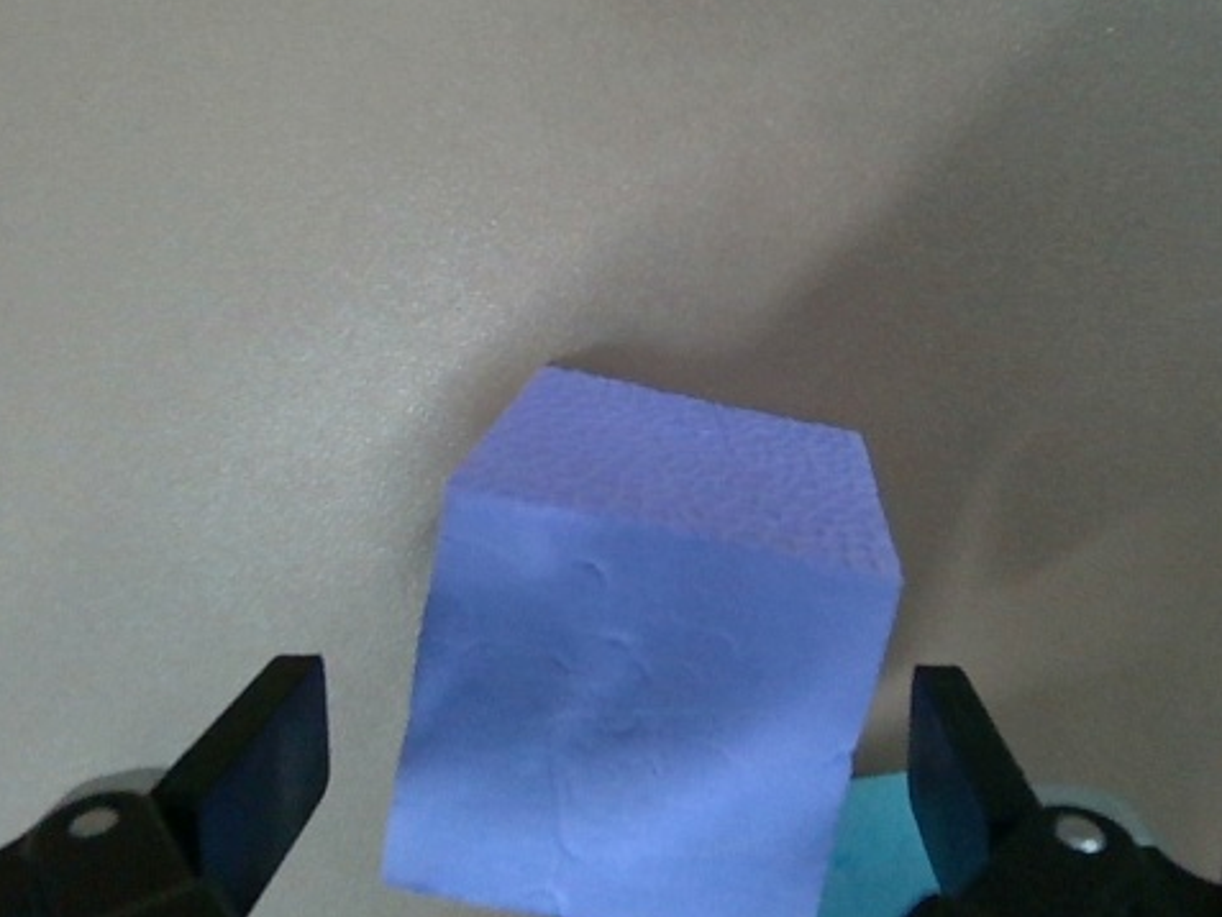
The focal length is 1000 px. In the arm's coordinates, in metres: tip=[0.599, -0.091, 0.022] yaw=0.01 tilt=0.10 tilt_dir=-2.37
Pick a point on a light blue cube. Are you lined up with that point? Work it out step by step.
Light blue cube: at (879, 851)
Where the gripper would land: (619, 714)
Gap right in the picture ~ 0.044 m
Gap up in the picture ~ -0.027 m
Picture right, in the arm's axes = (cos(yaw), sin(yaw)) = (cos(0.01), sin(0.01)) = (1.000, 0.010)
Picture up, in the arm's axes = (-sin(yaw), cos(yaw)) = (-0.010, 1.000)
Move = gap right * picture right + gap up * picture up = 0.044 * (1.000, 0.010) + (-0.027) * (-0.010, 1.000) = (0.044, -0.027) m
Goal = tip + move = (0.599, -0.091) + (0.044, -0.027) = (0.643, -0.118) m
Distance to move = sqrt(0.044**2 + (-0.027)**2) = 0.052 m
Lined up (within 0.02 m)? 0.052 >= 0.02, so no
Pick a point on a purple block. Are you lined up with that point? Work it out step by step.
Purple block: at (646, 662)
Where the gripper would land: (619, 714)
Gap right in the picture ~ 0.008 m
Gap up in the picture ~ 0.027 m
Picture right, in the arm's axes = (cos(yaw), sin(yaw)) = (cos(0.01), sin(0.01)) = (1.000, 0.010)
Picture up, in the arm's axes = (-sin(yaw), cos(yaw)) = (-0.010, 1.000)
Move = gap right * picture right + gap up * picture up = 0.008 * (1.000, 0.010) + 0.027 * (-0.010, 1.000) = (0.008, 0.027) m
Goal = tip + move = (0.599, -0.091) + (0.008, 0.027) = (0.607, -0.064) m
Distance to move = sqrt(0.008**2 + 0.027**2) = 0.028 m
Lined up (within 0.02 m)? 0.028 >= 0.02, so no
